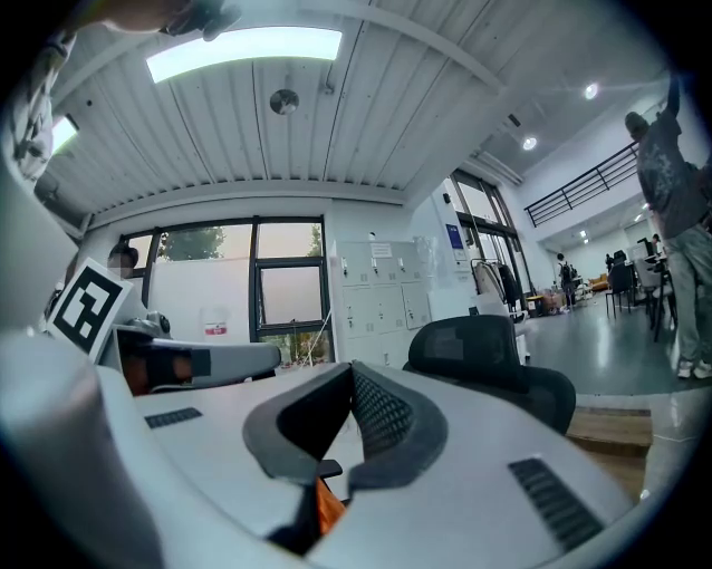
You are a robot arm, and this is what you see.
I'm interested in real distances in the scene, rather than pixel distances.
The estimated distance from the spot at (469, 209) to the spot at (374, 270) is 3.60m.
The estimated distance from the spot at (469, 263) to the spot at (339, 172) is 2.50m.
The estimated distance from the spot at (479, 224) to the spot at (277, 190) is 4.28m.
